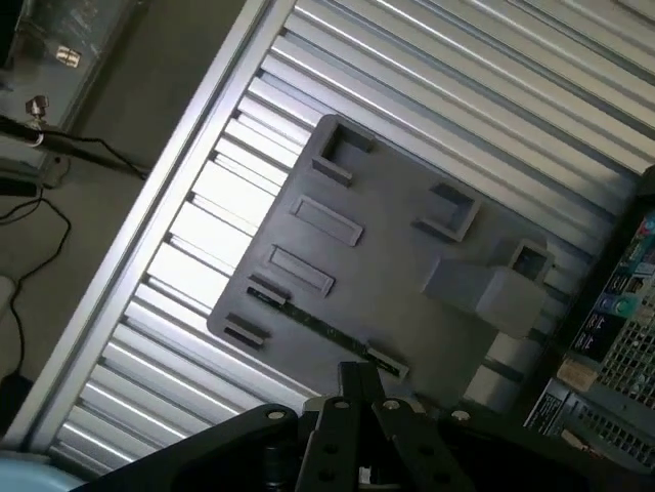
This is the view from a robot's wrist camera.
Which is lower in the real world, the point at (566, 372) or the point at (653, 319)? the point at (566, 372)
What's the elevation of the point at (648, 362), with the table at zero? around 90 mm
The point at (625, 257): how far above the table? around 23 mm
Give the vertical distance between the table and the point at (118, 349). around 0 mm
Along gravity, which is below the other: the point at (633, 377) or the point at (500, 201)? the point at (500, 201)
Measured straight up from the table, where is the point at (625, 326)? around 58 mm
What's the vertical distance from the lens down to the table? around 341 mm
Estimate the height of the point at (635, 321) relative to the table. around 63 mm
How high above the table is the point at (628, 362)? around 72 mm
